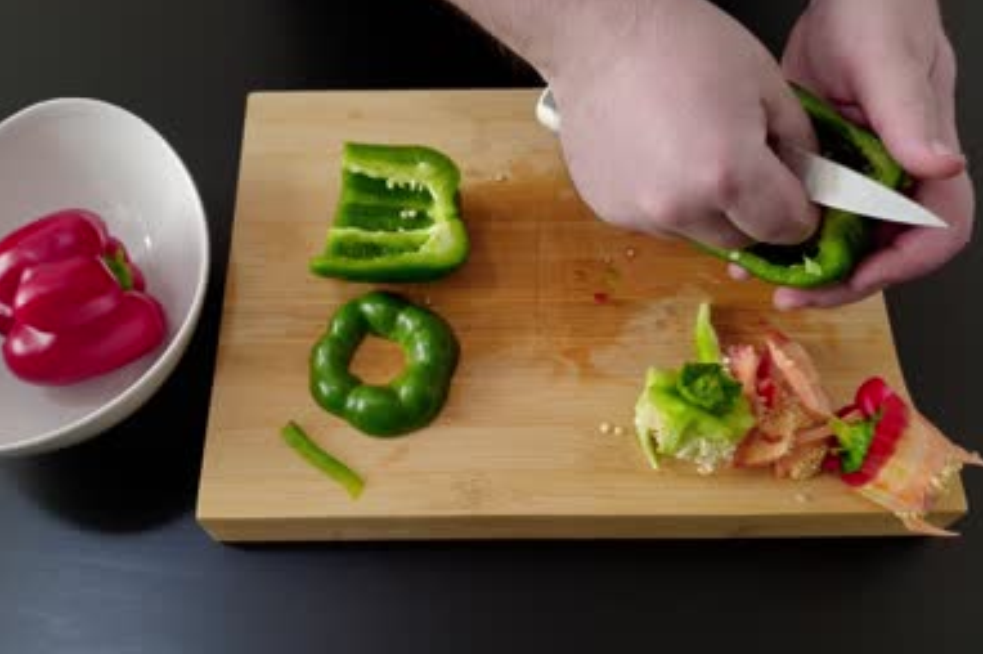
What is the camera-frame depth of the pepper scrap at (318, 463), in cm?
61.9
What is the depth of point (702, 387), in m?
0.59
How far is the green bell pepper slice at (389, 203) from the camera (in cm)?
67.9
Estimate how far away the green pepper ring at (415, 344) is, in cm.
63.5
